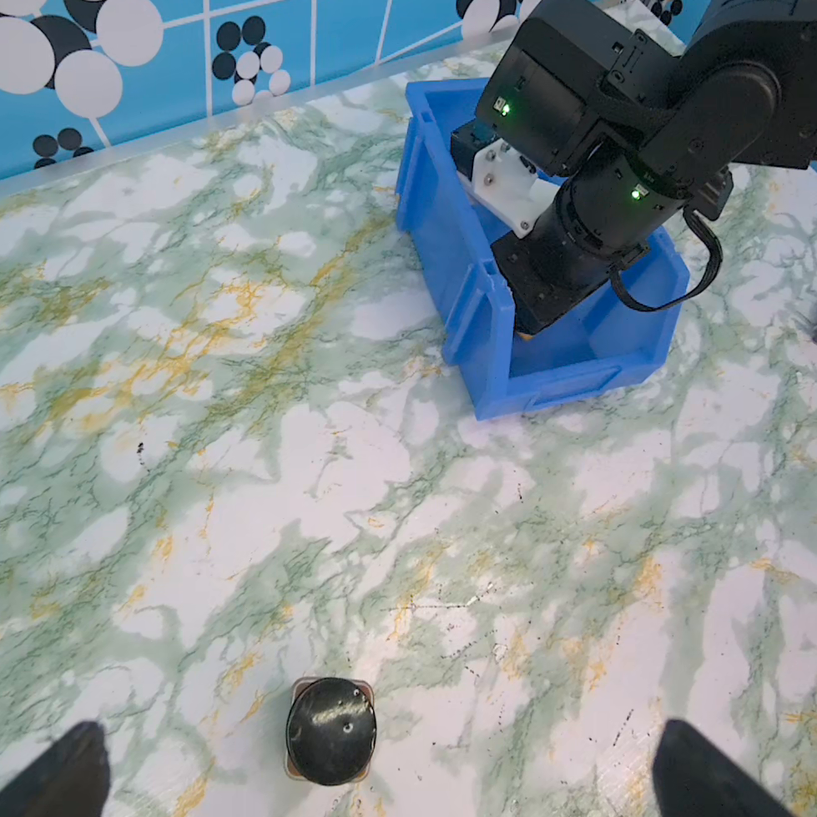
**Question:** How far forward along the gripper's pointing direction does the blue bin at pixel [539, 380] sit relative to the gripper's fingertips? Report lengths in inches. Answer in JSON.
**Answer:** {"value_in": 12.9}

**Question:** Identify whether the blue bin is left or right of the gripper in the image. Answer in JSON.
**Answer:** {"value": "right"}

**Question:** Is the black lid further left than the gripper is? Answer in JSON.
**Answer:** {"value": true}

